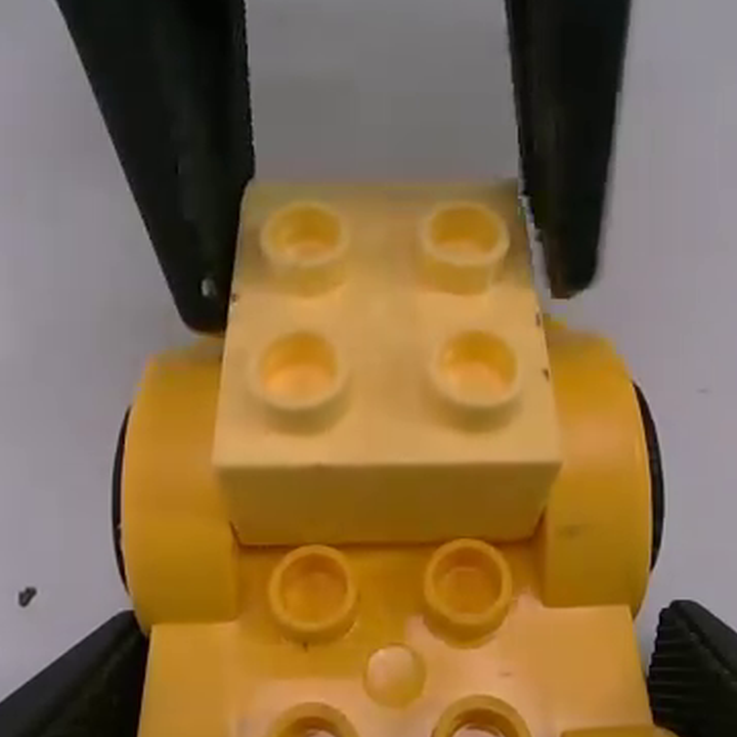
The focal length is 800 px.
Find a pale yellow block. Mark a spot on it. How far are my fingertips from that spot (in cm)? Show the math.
Where the fingertips would meet: pixel (408, 652), depth ≈ 9.5 cm
Pale yellow block: pixel (342, 445), depth ≈ 7.4 cm
Ahead = object depth - fingertip depth = 7.4 - 9.5 = -2.1 cm
Right of the fingertips ≈ -0.6 cm
Down from the fingertips ≈ -2.7 cm
Straight-line distance = √(ahead² + right² + down²) = √((-2.1)² + (-0.6)² + (-2.7)²) = 3.5 cm
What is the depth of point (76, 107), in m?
0.160
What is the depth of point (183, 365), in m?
0.091
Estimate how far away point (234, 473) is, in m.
0.074
